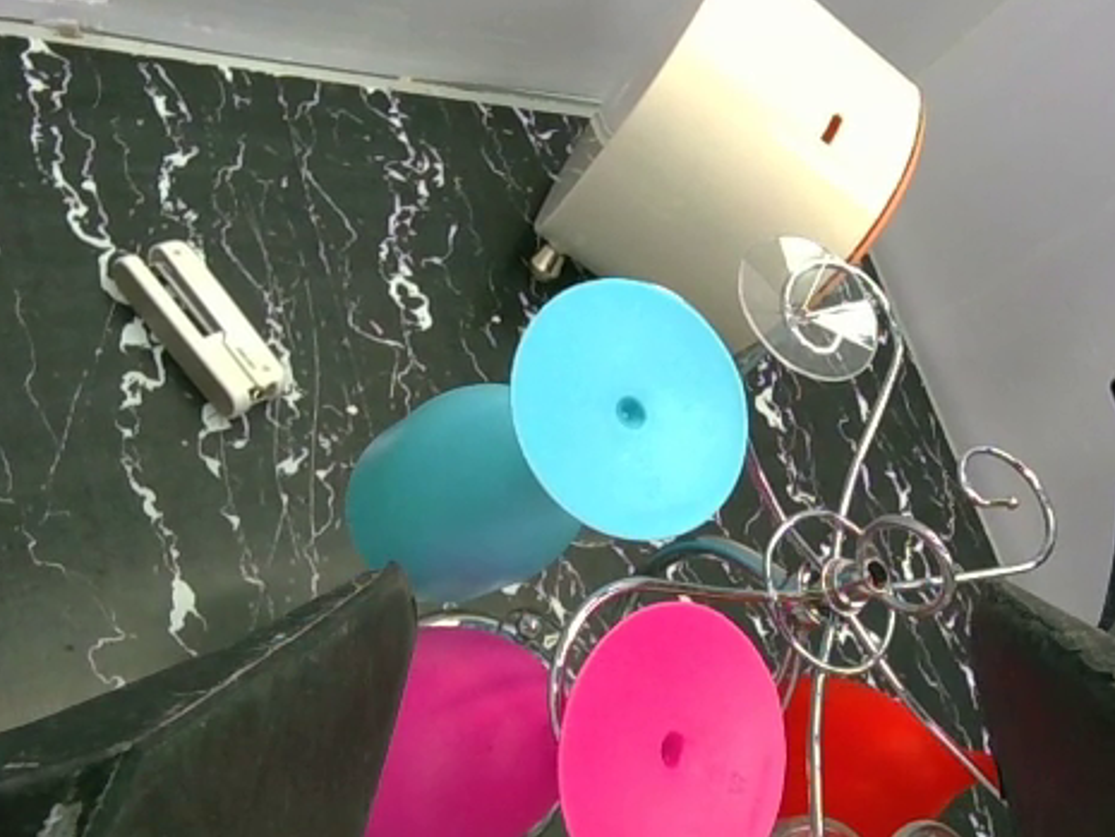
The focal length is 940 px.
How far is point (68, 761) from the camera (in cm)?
7.4
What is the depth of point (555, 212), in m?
0.63
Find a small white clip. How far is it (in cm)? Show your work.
Position in the image: (173, 288)
Edge pixels: (149, 258), (255, 403)
Apparent span = √((255 − 149)² + (403 − 258)²) = 180 px
Real span ≈ 9.8 cm
Depth = focal length × real span ÷ apparent span = 940 × 9.8 ÷ 180 = 51.2 cm
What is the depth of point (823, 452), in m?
0.84
